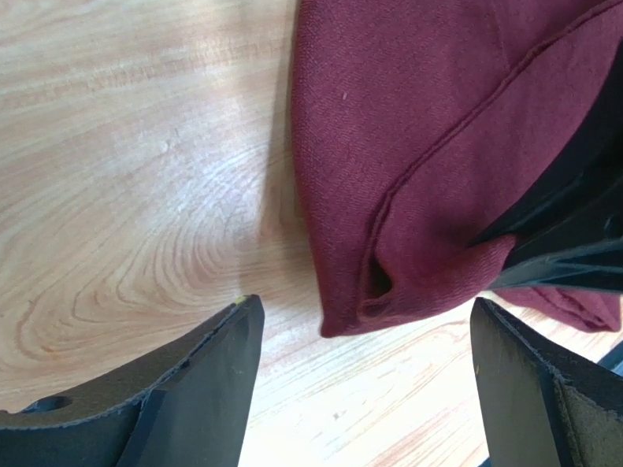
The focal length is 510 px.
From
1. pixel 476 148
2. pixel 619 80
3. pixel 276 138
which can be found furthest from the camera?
pixel 476 148

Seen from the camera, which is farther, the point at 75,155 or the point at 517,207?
the point at 517,207

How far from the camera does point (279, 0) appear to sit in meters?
0.190

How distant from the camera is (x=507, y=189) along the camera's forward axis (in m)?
0.248

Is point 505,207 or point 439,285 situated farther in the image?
point 505,207

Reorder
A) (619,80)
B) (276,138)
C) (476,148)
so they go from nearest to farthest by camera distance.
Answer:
(619,80) < (276,138) < (476,148)

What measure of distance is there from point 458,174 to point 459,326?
77mm

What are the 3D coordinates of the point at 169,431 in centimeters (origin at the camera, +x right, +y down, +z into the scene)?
(-2.2, 3.1, 8.3)

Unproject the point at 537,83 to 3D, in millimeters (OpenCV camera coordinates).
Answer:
(115, -76, 250)

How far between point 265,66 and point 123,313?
0.099 m

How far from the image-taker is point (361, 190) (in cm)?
21.0

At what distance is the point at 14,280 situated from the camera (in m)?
0.158

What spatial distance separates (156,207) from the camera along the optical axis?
0.576 feet

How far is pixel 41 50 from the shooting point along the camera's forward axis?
0.513 feet

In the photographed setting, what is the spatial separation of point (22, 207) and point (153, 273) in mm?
42

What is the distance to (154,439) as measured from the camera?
0.077m

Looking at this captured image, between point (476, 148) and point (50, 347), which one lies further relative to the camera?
point (476, 148)

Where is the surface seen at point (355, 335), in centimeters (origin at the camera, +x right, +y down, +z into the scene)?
(2.0, 4.5, 22.1)

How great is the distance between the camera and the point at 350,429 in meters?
0.224

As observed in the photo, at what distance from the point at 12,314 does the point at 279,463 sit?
11.3 cm

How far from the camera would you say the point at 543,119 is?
0.829ft

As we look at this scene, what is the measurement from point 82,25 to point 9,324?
0.090 meters

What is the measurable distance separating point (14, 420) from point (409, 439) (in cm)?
21.0
